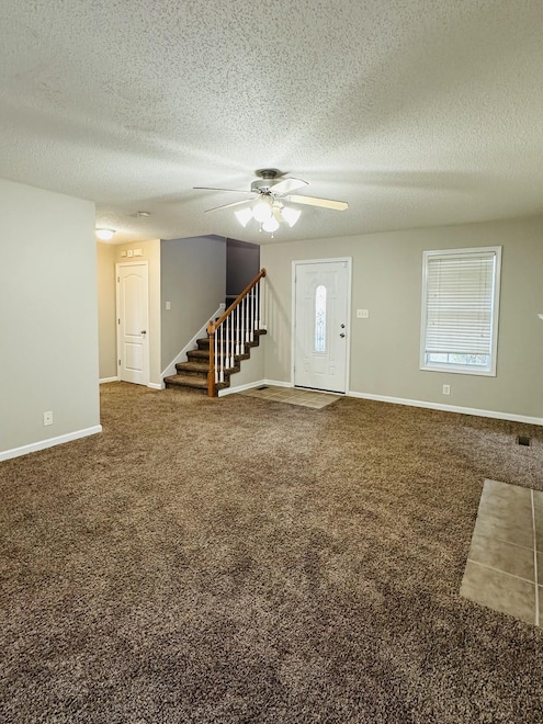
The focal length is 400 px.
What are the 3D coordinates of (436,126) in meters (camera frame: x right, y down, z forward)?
(0.96, -1.37, 2.25)

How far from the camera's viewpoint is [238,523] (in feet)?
8.93

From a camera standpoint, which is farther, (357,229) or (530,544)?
(357,229)

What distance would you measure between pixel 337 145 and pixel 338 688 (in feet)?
9.12

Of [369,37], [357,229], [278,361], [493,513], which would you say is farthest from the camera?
[278,361]

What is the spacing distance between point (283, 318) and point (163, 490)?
13.4 ft

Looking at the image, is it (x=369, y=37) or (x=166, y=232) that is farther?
(x=166, y=232)

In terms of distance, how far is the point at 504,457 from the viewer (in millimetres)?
3844

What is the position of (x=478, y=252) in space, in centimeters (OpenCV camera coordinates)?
(255, -136, 490)

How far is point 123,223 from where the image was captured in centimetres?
512

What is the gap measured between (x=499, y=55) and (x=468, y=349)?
402cm

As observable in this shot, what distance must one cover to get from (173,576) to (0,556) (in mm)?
1024

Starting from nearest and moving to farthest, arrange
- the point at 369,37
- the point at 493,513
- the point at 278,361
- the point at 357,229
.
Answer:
1. the point at 369,37
2. the point at 493,513
3. the point at 357,229
4. the point at 278,361

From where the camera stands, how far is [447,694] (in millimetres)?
1601

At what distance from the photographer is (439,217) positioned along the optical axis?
459 cm

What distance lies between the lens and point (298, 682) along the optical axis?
1636 millimetres

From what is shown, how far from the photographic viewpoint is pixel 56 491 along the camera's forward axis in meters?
3.14

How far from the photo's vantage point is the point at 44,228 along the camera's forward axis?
12.3 feet

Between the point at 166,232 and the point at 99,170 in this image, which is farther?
the point at 166,232

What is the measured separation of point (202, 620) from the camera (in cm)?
193

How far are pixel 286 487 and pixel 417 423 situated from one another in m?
2.29

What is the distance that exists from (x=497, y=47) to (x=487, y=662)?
97.9 inches

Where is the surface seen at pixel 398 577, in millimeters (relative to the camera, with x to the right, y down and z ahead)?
(670, 1122, 2240)
